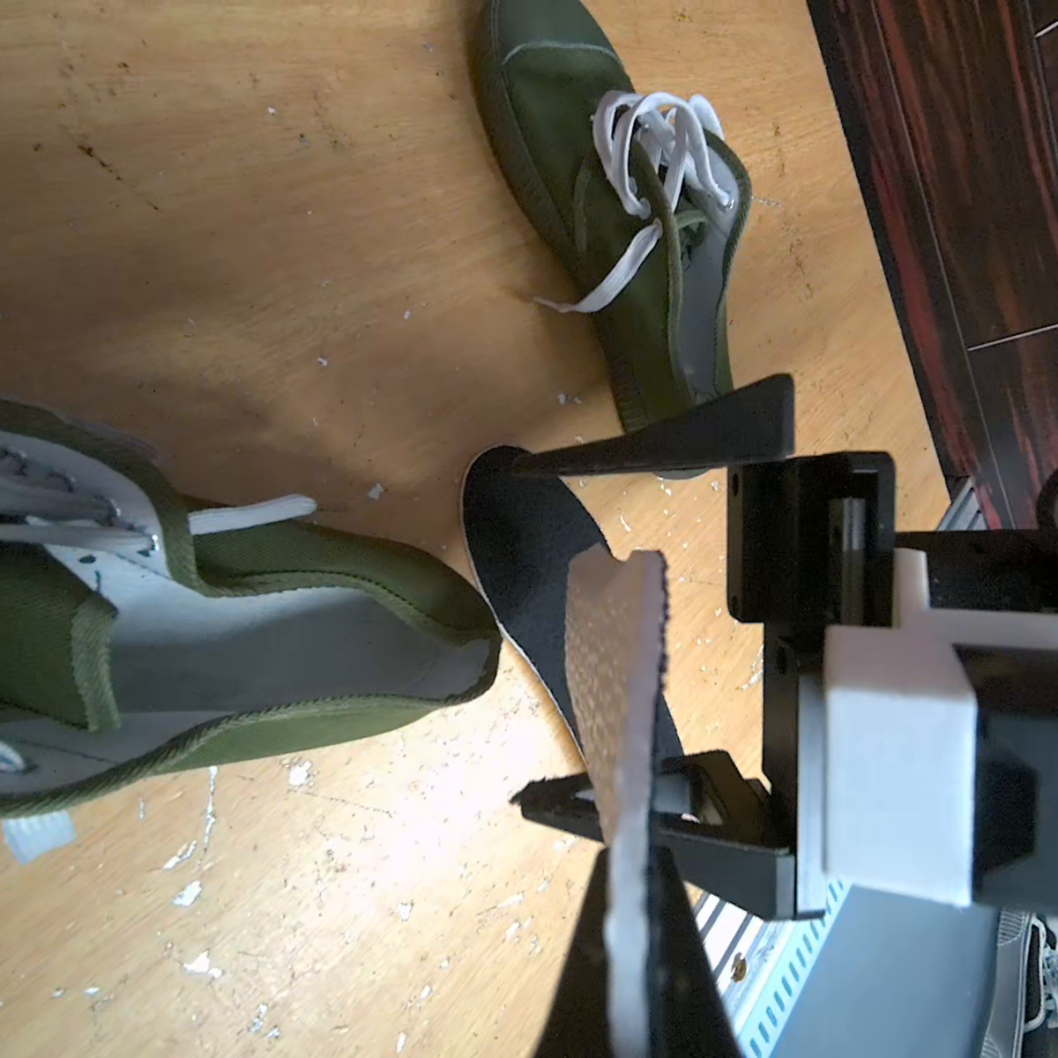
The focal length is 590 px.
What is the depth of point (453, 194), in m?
0.310
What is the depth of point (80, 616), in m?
0.141
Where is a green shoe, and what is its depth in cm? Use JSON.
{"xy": [622, 170], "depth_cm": 26.6}
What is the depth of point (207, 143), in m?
0.241
